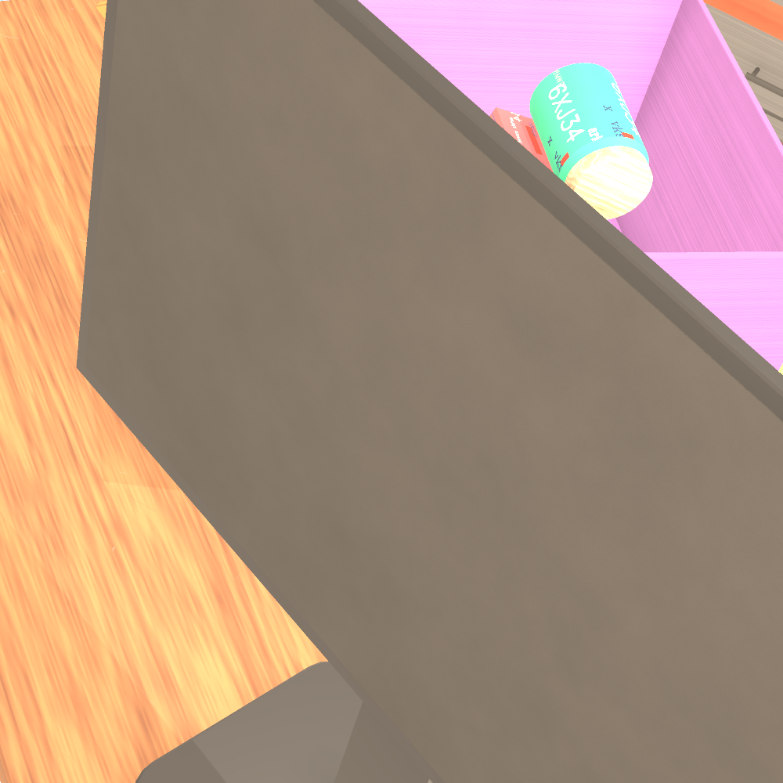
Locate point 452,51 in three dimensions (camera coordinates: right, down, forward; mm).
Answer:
(47, -260, 1243)

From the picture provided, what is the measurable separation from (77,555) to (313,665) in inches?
6.69

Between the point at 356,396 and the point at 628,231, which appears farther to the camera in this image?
the point at 628,231

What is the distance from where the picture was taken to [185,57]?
734 millimetres

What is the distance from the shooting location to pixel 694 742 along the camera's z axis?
64.5 centimetres

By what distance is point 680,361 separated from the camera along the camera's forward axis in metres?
0.57

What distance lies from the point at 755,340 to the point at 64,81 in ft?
2.04

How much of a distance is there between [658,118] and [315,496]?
0.62 meters

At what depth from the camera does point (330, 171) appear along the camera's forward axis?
2.242 ft

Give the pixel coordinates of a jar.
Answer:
(592, 138)

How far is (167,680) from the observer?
3.293 feet

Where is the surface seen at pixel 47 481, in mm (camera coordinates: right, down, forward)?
(-230, 60, 1086)

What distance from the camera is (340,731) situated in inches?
39.08

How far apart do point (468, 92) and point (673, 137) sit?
165mm

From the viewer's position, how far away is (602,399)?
0.61 m

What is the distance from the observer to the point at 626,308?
577mm

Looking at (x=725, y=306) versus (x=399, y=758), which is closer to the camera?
(x=399, y=758)

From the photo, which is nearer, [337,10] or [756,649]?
[756,649]
